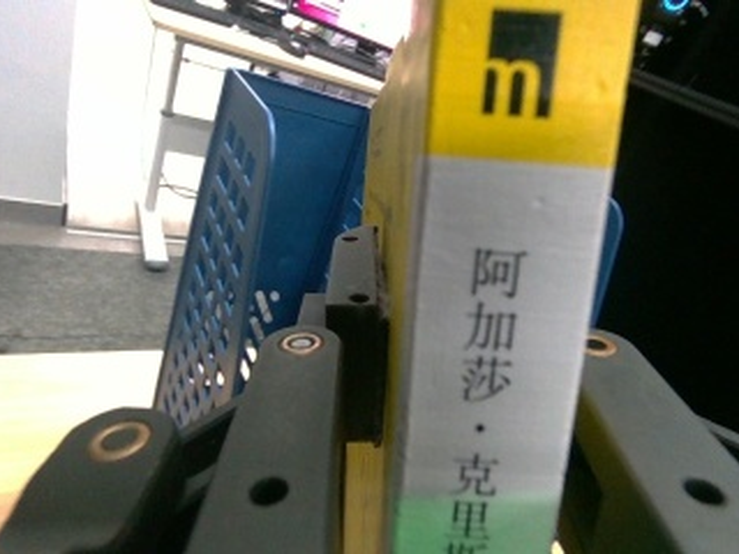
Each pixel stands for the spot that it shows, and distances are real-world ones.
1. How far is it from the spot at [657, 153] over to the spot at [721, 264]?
About 32 cm.
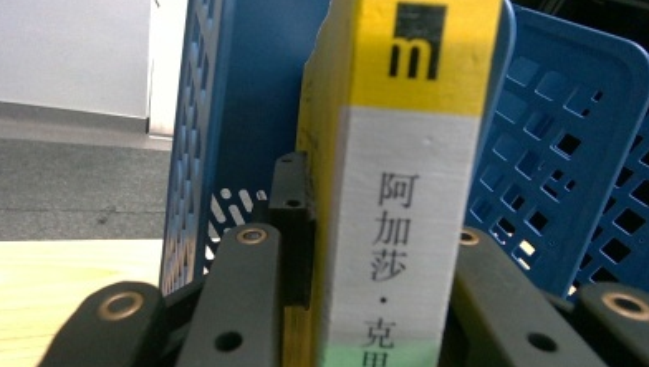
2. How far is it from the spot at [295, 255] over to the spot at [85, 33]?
About 154 cm.
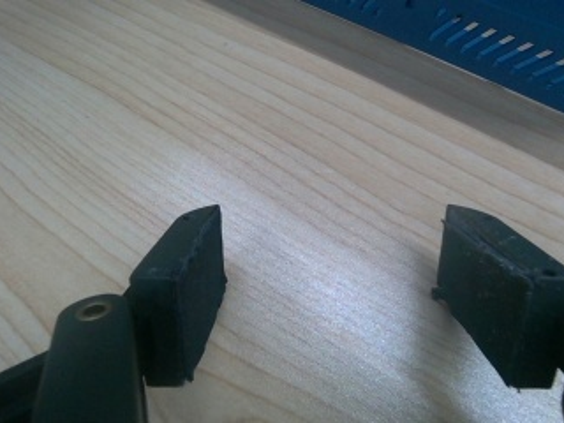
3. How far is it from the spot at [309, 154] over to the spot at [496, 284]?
About 8 cm.
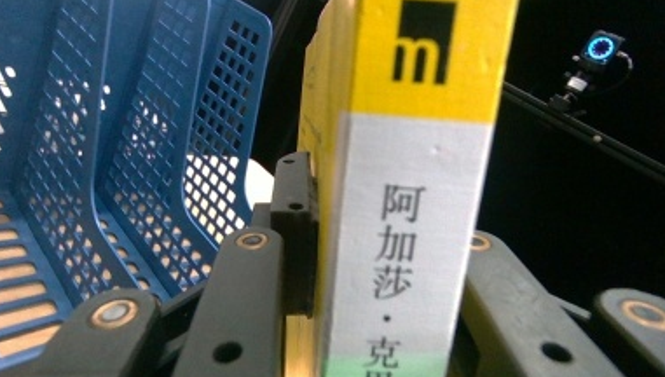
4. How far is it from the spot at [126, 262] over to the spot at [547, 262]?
About 119 cm.
